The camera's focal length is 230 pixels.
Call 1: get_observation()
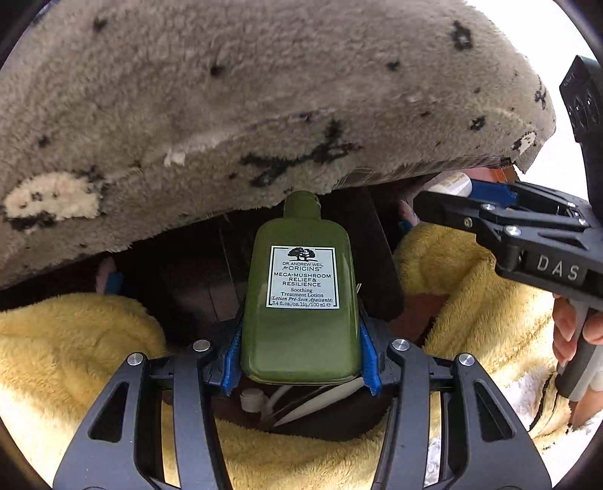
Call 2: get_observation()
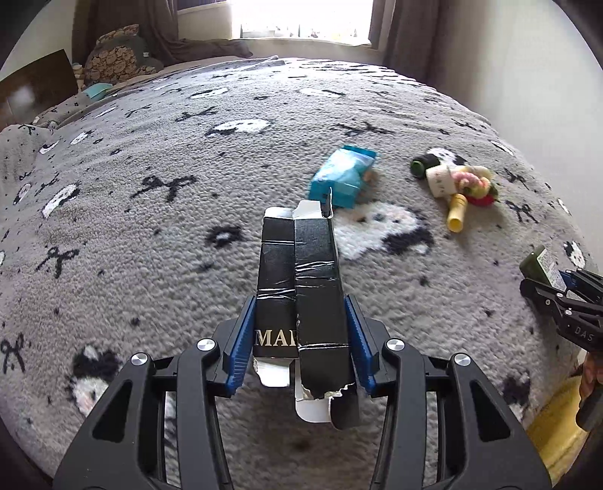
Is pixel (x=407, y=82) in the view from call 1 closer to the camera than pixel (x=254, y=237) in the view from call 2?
yes
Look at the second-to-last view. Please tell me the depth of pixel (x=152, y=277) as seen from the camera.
39.3 centimeters
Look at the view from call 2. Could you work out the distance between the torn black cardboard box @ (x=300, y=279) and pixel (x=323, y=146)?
21.6 centimeters
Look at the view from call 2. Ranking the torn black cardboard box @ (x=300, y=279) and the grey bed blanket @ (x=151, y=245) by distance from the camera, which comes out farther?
the grey bed blanket
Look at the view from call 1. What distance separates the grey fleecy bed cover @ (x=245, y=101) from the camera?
9.8 centimeters
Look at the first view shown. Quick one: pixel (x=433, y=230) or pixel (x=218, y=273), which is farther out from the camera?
pixel (x=218, y=273)
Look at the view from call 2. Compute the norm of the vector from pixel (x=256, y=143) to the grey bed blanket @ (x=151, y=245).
17.7 centimeters
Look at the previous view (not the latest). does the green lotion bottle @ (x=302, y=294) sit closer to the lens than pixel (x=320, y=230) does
yes
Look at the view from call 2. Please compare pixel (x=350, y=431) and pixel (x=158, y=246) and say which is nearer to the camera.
pixel (x=350, y=431)
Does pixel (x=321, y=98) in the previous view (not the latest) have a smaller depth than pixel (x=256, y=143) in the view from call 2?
yes
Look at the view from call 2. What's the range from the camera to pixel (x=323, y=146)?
26.7 centimeters
